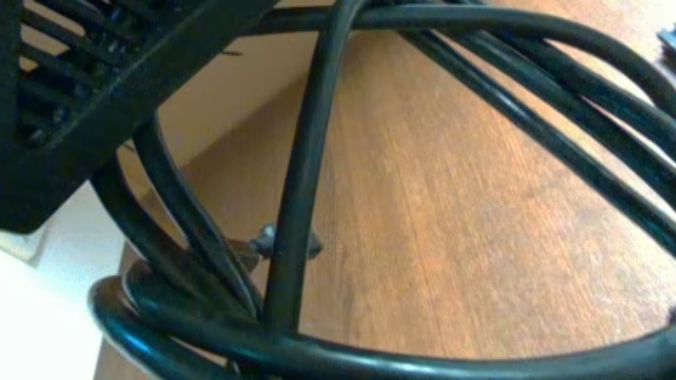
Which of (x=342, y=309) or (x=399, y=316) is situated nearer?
(x=399, y=316)

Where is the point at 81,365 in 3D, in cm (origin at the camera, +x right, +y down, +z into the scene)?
(-34.8, 23.7, 73.6)

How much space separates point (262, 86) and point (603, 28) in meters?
0.503

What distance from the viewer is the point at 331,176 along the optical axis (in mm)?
662

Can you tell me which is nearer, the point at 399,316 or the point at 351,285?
the point at 399,316

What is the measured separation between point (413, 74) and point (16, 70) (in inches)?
24.38

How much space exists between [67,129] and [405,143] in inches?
20.98

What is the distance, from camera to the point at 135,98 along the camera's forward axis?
0.318ft

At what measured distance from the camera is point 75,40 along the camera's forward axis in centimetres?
9.3

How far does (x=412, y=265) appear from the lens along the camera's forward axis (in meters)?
0.509

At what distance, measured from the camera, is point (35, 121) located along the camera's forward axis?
0.092 m

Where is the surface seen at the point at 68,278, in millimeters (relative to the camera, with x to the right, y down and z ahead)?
(-393, 129, 794)

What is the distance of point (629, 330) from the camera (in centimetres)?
36.8

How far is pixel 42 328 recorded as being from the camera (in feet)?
2.355

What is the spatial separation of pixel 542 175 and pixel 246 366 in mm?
433

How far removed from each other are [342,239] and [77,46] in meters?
0.502

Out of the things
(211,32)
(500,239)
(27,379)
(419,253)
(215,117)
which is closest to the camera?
(211,32)

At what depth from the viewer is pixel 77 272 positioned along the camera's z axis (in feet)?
2.667

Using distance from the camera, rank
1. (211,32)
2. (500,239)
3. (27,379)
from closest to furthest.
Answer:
(211,32) → (500,239) → (27,379)

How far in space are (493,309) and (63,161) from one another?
389mm

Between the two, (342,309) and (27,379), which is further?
(27,379)

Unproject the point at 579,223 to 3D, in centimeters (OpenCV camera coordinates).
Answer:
(17.6, 2.5, 43.2)

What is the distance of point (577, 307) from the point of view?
1.304 ft
